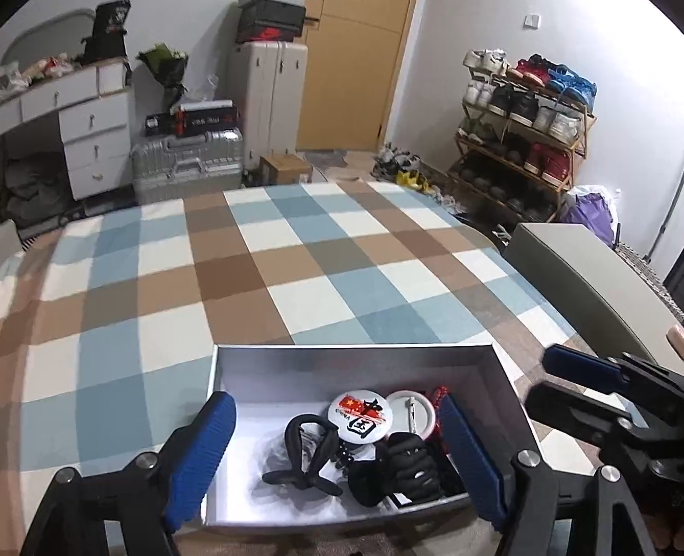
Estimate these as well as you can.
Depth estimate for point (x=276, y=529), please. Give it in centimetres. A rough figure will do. 11 cm
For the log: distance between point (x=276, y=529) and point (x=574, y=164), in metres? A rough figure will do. 1.64 m
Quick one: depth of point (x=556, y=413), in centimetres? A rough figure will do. 10 cm
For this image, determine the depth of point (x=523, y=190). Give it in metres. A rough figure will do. 1.33 m
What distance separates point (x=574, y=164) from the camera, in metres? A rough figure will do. 1.10 m
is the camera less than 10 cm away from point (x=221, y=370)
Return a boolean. false
